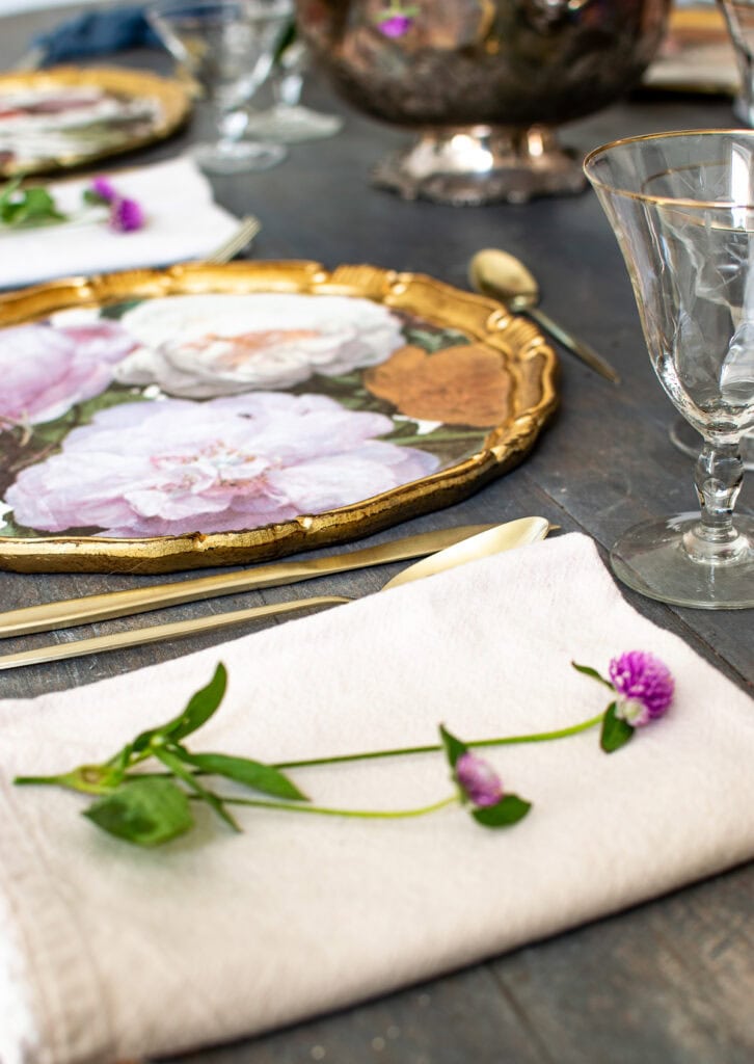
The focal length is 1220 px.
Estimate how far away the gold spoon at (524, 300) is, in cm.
81.2
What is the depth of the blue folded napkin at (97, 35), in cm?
180.2
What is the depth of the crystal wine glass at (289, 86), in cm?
138.5
